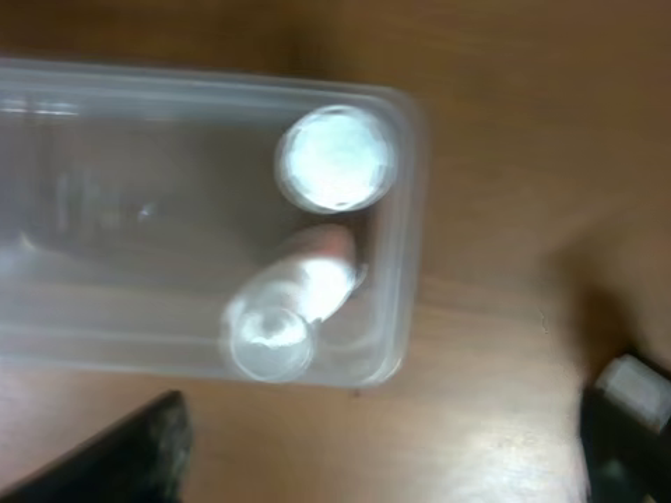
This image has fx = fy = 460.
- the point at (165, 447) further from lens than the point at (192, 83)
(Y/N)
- N
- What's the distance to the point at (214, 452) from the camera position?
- 13 inches or so.
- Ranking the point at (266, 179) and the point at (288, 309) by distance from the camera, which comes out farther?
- I think the point at (266, 179).
